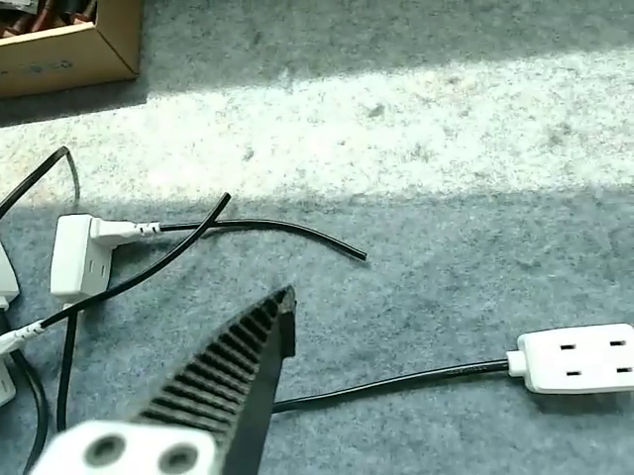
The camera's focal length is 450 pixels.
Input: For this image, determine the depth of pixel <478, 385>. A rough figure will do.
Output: 0.23 m
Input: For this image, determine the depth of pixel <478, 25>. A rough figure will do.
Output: 0.29 m
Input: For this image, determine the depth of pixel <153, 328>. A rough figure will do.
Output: 0.26 m
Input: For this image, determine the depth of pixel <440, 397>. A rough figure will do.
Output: 0.23 m
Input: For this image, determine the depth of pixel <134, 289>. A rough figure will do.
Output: 0.27 m
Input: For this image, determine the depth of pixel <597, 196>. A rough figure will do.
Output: 0.24 m
